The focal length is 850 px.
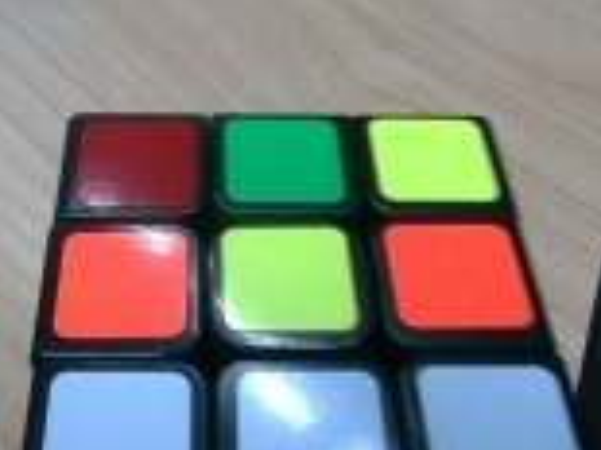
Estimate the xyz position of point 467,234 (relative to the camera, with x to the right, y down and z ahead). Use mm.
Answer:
(16, 1, 87)

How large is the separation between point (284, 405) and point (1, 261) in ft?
0.343

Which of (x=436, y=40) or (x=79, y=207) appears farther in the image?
(x=436, y=40)

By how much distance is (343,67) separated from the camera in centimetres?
20.8

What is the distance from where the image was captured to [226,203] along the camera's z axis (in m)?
0.088

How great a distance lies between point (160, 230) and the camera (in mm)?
85

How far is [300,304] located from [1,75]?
14.2 cm

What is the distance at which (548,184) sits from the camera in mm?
188

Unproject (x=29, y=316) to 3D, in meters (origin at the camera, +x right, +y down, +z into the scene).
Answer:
(-0.051, 0.017, 0.153)

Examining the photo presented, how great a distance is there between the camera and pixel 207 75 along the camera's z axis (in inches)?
7.94

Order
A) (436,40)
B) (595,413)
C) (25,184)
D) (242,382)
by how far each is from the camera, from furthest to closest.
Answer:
(436,40) > (25,184) > (595,413) > (242,382)

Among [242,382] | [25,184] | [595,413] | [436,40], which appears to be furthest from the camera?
[436,40]

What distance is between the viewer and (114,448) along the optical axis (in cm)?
6.9

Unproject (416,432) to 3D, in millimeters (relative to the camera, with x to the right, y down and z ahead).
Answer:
(10, 18, 74)

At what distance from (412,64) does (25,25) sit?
0.318 ft

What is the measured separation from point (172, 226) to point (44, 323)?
0.054 ft

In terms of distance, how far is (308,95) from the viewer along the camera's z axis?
20.0 centimetres

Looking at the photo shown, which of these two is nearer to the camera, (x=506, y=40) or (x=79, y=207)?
(x=79, y=207)

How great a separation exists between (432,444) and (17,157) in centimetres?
13.3

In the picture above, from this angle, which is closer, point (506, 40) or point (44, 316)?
point (44, 316)

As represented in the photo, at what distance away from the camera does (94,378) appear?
7.3 cm

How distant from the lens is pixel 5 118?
0.187 m
